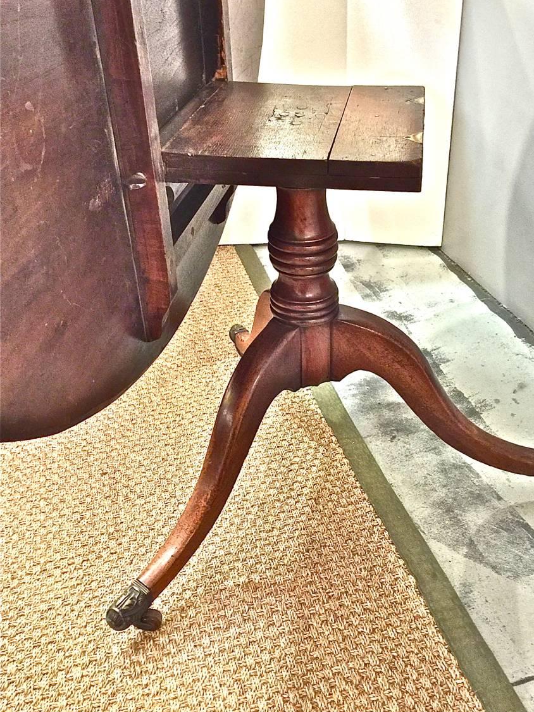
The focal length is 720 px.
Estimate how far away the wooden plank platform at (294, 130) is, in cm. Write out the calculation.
Edges: (162, 145), (422, 153)
Actual size ~ 27.4 cm
Size in pixels = sqrt((422 - 162)**2 + (153 - 145)**2) = 260 px
Depth = focal length * actual size / size in pixels = 720 * 27.4 / 260 = 75.9 cm
